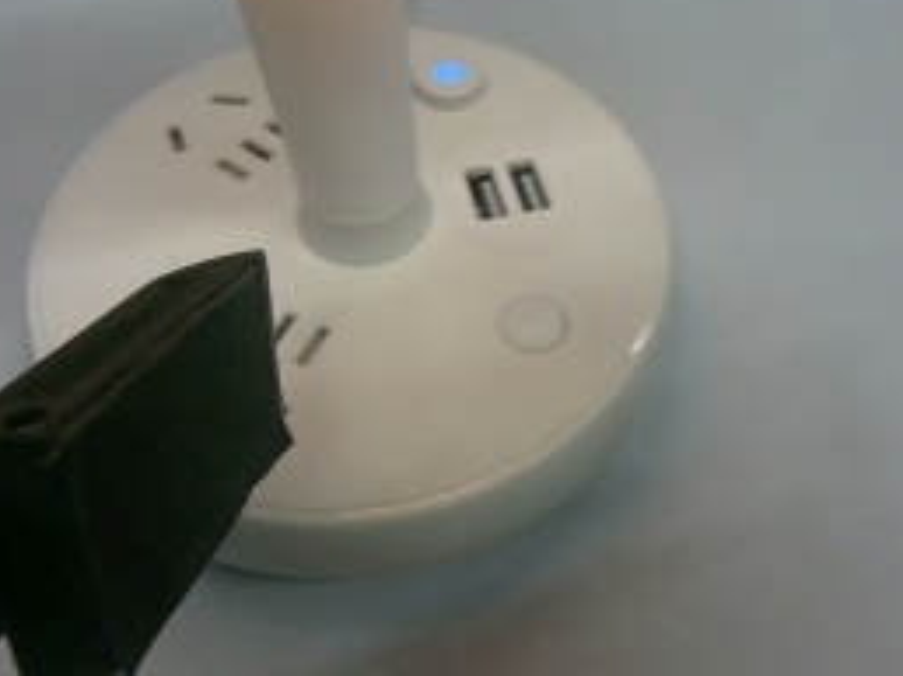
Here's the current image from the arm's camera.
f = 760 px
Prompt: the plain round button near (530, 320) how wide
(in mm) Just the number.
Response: 12

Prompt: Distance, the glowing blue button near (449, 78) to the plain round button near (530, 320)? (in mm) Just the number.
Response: 61

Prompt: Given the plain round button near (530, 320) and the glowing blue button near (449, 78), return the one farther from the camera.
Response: glowing blue button

